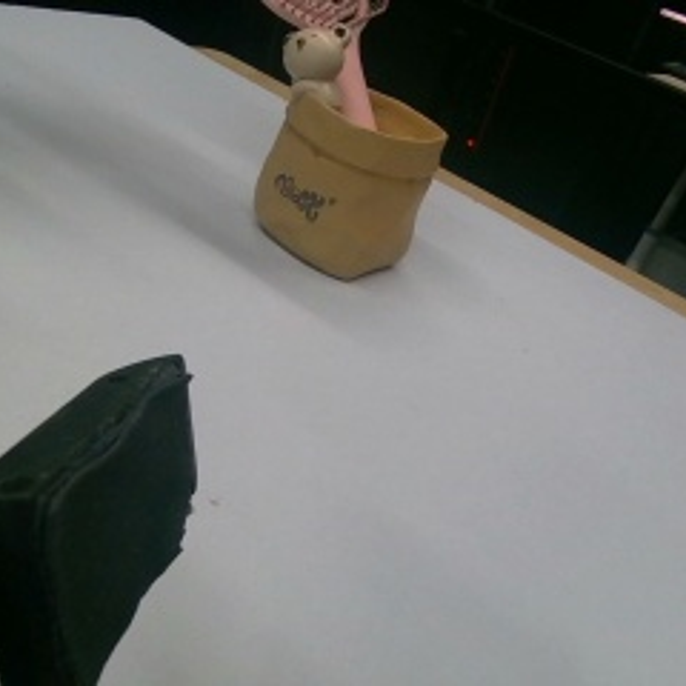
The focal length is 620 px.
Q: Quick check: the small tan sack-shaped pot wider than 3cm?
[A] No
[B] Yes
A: B
